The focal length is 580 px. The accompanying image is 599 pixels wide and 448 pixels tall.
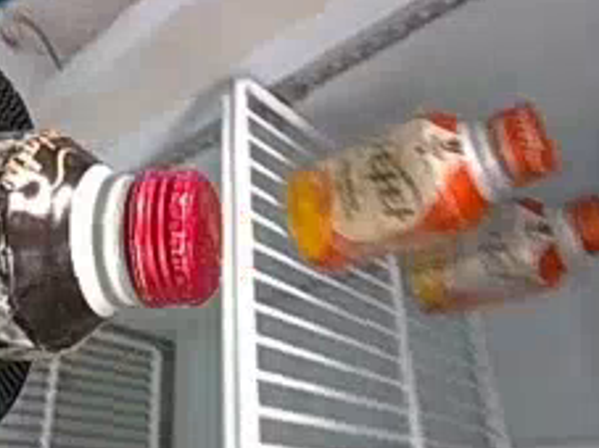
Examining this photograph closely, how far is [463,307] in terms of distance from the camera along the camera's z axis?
41.4 cm

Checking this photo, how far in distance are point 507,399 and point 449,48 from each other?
316mm

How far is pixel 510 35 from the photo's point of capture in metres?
0.348

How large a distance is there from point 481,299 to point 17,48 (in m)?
1.121

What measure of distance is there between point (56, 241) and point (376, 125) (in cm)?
31.5

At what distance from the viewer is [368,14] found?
0.319m

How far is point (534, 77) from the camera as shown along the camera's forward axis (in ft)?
1.250

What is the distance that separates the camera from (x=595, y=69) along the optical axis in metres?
0.380

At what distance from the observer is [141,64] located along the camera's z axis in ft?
1.102

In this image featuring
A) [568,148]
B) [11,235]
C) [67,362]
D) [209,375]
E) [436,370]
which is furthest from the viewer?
[209,375]

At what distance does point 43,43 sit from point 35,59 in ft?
0.181

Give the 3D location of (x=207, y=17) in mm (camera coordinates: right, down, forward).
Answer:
(-51, -112, 310)

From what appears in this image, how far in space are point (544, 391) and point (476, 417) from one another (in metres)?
0.059

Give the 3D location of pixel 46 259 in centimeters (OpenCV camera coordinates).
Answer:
(-5.5, 0.8, 11.9)

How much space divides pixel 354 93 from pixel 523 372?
29.8cm

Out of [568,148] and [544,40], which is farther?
[568,148]

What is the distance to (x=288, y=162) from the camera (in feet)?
1.176

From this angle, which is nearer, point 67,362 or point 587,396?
point 587,396

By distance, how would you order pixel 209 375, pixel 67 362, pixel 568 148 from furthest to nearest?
pixel 209 375 → pixel 67 362 → pixel 568 148

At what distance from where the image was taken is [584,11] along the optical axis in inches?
13.30

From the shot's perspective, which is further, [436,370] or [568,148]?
[436,370]

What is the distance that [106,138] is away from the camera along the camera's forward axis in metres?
0.392

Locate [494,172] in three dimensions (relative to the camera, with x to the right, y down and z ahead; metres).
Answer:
(0.089, -0.024, 0.283)
